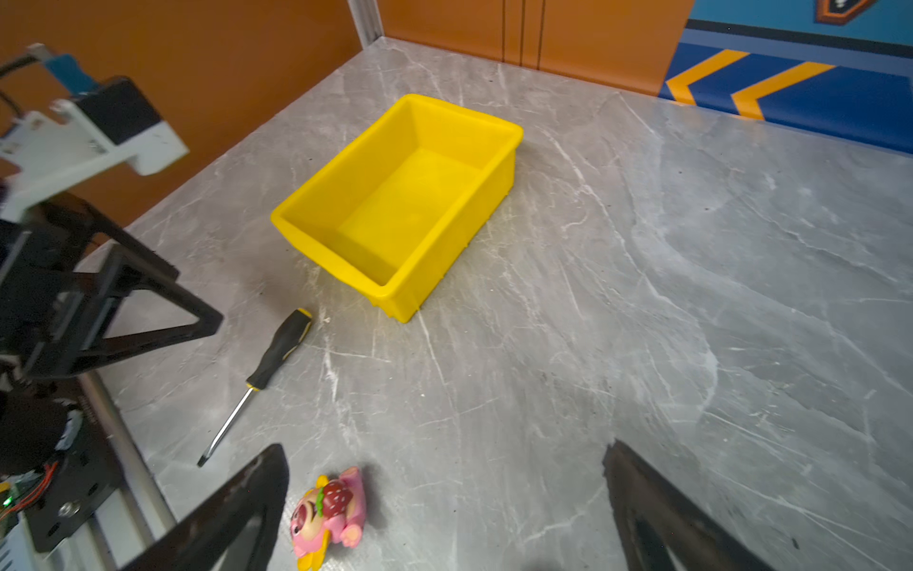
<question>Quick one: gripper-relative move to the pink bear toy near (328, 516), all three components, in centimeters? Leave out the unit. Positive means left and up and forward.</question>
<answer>[+8.0, -15.2, +6.7]</answer>
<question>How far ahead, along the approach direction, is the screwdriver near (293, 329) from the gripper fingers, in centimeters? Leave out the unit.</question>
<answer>21.0</answer>
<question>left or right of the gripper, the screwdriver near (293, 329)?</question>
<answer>left</answer>
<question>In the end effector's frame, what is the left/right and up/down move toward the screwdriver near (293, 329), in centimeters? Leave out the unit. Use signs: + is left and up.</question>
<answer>[+15.4, -10.7]</answer>
